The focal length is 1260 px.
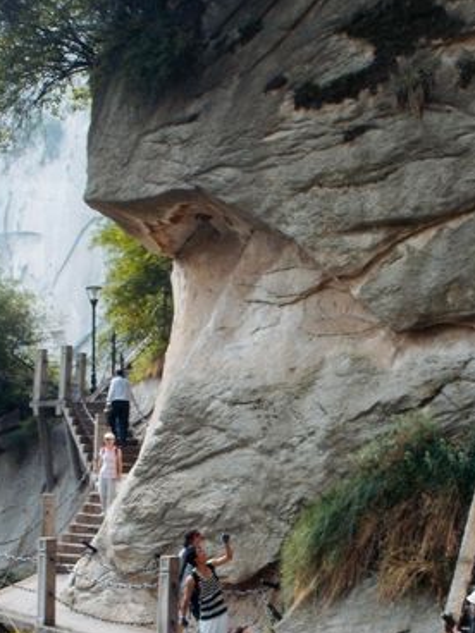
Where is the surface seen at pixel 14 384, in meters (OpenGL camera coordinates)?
(-4.85, -1.49, -27.58)

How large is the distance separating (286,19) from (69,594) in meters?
8.81

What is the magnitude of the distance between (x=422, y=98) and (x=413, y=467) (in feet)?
16.1

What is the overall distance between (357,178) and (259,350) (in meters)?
2.63

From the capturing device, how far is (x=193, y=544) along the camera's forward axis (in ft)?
43.8

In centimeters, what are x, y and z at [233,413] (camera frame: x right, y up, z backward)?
(-6, -131, -1692)

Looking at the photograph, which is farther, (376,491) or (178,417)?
(178,417)

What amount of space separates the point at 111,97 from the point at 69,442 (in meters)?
8.42

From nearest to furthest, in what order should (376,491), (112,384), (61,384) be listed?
(376,491)
(112,384)
(61,384)

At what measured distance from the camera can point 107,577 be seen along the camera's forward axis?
58.3 ft

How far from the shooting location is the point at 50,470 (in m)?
25.6

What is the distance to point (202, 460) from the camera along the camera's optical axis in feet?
55.6

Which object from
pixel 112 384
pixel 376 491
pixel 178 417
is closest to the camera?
pixel 376 491

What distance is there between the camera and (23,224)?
60.5m

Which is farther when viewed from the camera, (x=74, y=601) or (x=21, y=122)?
(x=21, y=122)

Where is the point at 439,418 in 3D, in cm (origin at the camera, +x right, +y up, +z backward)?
(241, -122, -1494)

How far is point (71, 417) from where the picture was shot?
25243 millimetres

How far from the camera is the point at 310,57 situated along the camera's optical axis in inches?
694

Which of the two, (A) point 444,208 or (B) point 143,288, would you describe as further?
(B) point 143,288

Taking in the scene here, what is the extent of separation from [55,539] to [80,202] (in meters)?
39.2

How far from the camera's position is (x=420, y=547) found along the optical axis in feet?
45.0

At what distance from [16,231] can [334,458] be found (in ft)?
154

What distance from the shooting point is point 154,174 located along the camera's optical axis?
60.7ft
